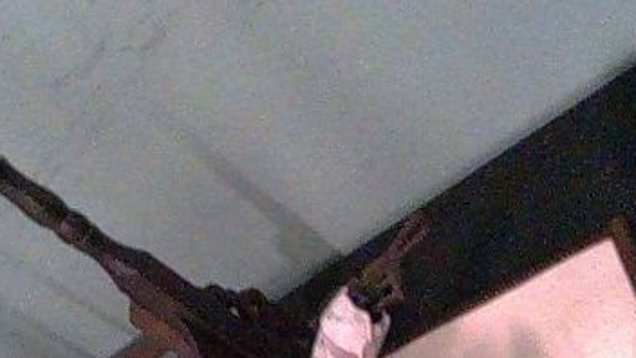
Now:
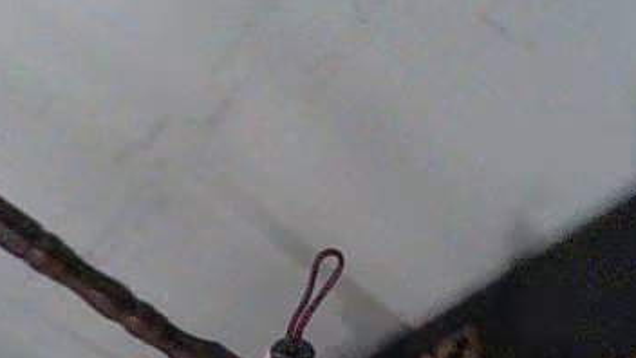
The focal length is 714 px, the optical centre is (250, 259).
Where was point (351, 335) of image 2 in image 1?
[284, 260]
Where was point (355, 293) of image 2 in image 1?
[288, 220]
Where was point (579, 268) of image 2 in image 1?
[491, 193]
